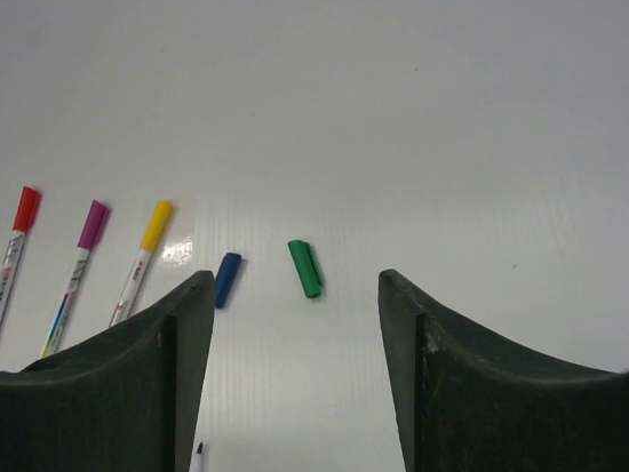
Operator: I want to know how far the green cap at column 303, row 255 is from the camera. Use inches.
Robot: 12.3 inches
Operator: How far across, left or right, is the yellow cap at column 162, row 209 from the jaws, in inches?
Robot: Left 4.2 inches
Operator: Quick check: fingertips to the yellow cap at column 162, row 209, along the approach axis, how far, in inches?
Robot: 6.2 inches
